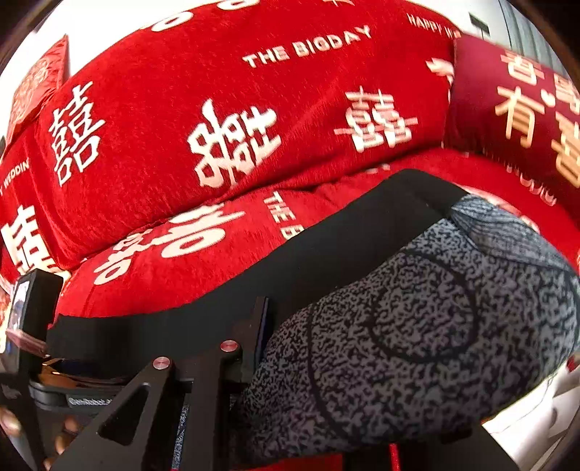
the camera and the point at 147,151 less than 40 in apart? yes
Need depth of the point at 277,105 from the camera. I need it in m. That's 0.387 m.
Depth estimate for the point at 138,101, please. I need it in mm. Approximately 319 mm.
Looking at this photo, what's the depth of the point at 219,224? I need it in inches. It's roughly 15.1 in from the lens.
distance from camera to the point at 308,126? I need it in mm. It's roughly 390 mm from the lens.
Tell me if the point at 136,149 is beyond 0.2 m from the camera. yes
